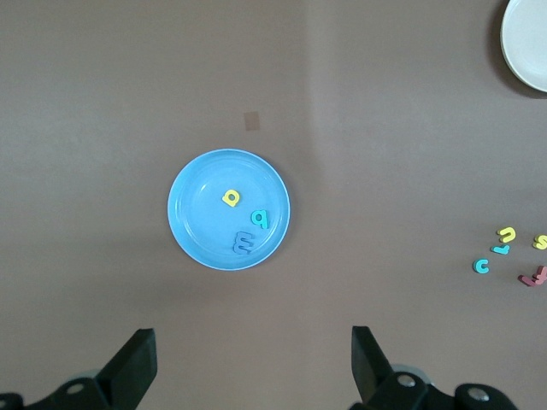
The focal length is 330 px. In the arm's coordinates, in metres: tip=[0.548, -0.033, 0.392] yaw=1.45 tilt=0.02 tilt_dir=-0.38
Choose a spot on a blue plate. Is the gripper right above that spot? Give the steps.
Blue plate: pixel (228, 207)
Going straight down, the gripper lands at: (271, 221)
Gap right in the image ≈ -0.071 m
Gap up in the image ≈ 0.026 m
Image right, in the arm's axes = (cos(yaw), sin(yaw)) = (cos(1.45), sin(1.45)) = (0.121, 0.993)
Image up, in the arm's axes = (-sin(yaw), cos(yaw)) = (-0.993, 0.121)
Move = gap right · image right + gap up · image up = -0.071 · (0.121, 0.993) + 0.026 · (-0.993, 0.121) = (-0.034, -0.067) m
Goal = tip + move = (0.548, -0.033) + (-0.034, -0.067) = (0.514, -0.100) m
Distance to move = √((-0.034)² + (-0.067)²) = 0.075 m
Lined up (within 0.02 m)? 0.075 ≥ 0.02, so no
